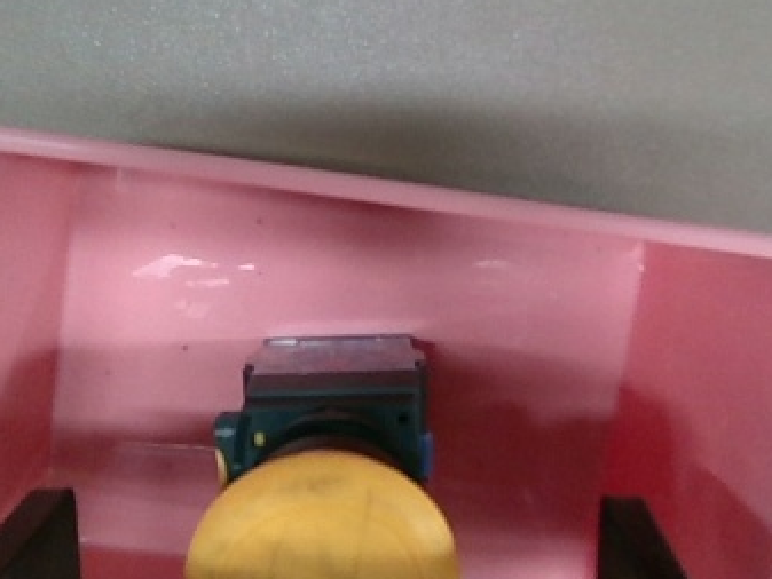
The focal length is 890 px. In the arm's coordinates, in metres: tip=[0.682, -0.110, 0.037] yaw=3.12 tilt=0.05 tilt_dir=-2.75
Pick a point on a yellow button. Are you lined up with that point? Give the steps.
Yellow button: pixel (319, 568)
Spot straight below the gripper: (346, 518)
Gap right in the picture ≈ -0.003 m
Gap up in the picture ≈ 0.013 m (as if seen from straight overhead; perspective puts the point's pixel below the landing spot)
Picture right, in the arm's axes = (cos(yaw), sin(yaw)) = (cos(3.12), sin(3.12)) = (-1.000, 0.022)
Picture up, in the arm's axes = (-sin(yaw), cos(yaw)) = (-0.022, -1.000)
Move = gap right · picture right + gap up · picture up = -0.003 · (-1.000, 0.022) + 0.013 · (-0.022, -1.000) = (0.003, -0.013) m
Goal = tip + move = (0.682, -0.110) + (0.003, -0.013) = (0.685, -0.123) m
Length of the move = √(0.003² + (-0.013)²) = 0.013 m
Lined up (within 0.02 m)? 0.013 < 0.02, so yes
